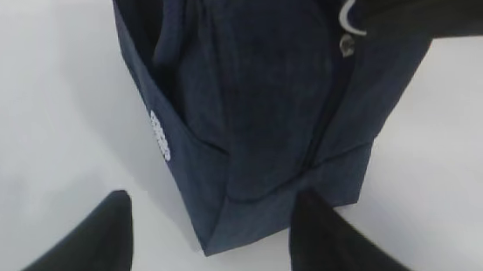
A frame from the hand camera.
[INFO] jaw tip to the bag near column 270, row 103 distance (centimetres): 7.4
[INFO] jaw tip to the zipper distance (centimetres): 9.4
